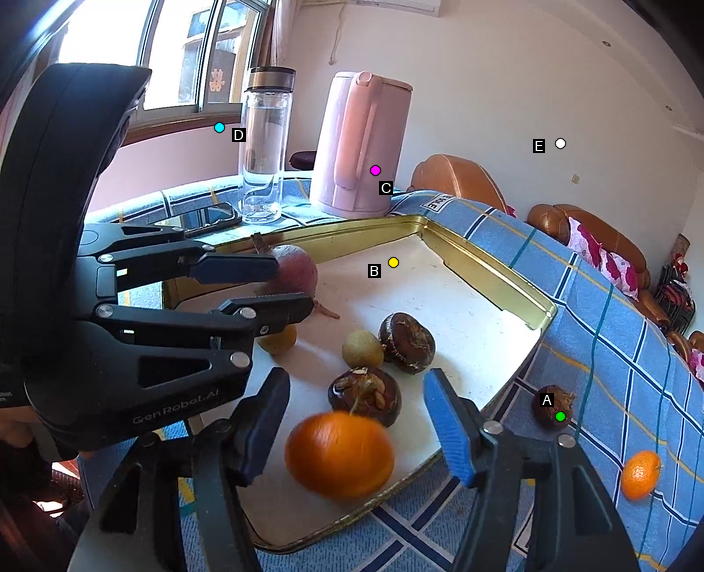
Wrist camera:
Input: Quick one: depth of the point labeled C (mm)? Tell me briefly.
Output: 358 millimetres, roughly.
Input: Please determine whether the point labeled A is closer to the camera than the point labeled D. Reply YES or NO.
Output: YES
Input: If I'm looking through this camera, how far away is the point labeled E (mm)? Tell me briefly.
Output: 1656 millimetres.
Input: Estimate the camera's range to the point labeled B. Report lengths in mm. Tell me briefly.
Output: About 288 millimetres.
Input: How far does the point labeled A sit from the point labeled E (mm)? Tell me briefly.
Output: Approximately 2830 millimetres.
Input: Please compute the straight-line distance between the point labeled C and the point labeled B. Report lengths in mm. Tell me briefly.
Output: About 165 millimetres apart.
